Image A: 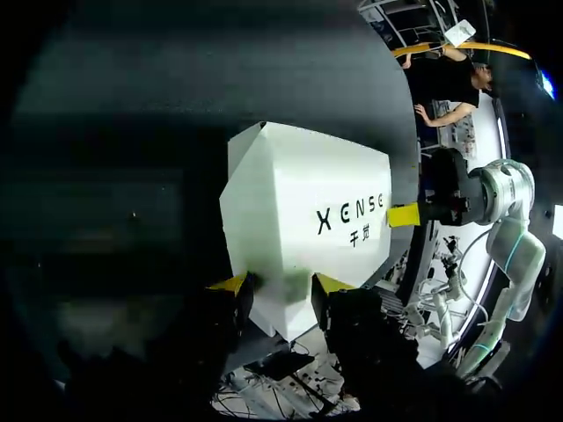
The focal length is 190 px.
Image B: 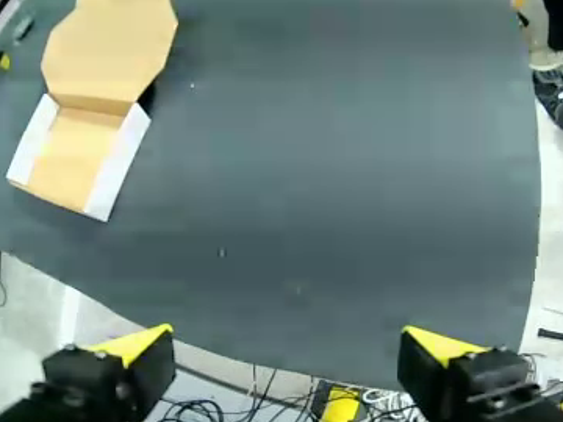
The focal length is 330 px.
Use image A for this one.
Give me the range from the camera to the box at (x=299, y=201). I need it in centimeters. 9.9
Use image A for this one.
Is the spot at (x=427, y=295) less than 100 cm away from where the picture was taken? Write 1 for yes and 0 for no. 0
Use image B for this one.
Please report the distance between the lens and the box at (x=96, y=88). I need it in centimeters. 35.9
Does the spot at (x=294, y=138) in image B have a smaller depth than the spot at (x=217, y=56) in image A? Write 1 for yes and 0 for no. 0
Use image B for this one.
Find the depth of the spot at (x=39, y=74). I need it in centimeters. 45.8
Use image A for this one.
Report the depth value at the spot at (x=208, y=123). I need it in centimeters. 10.9
